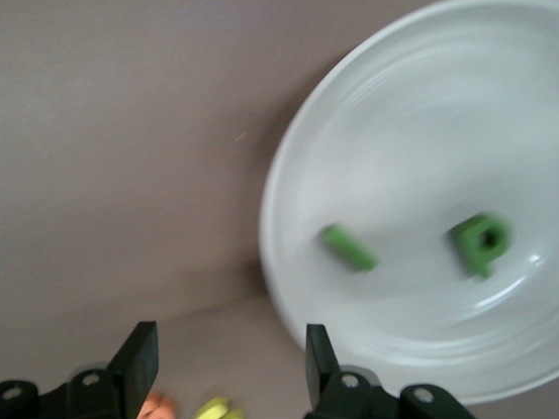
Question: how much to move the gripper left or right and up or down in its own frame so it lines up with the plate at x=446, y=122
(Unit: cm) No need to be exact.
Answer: right: 10 cm / up: 9 cm

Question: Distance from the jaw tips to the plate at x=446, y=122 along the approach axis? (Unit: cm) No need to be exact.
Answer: 3 cm

